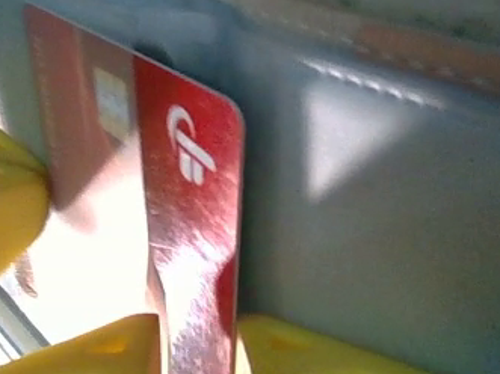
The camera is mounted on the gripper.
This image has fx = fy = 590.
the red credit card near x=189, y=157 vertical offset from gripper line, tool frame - up 3.2 centimetres
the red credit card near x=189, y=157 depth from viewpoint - 8.1 centimetres
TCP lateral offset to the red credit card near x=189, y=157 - left 0.1 centimetres
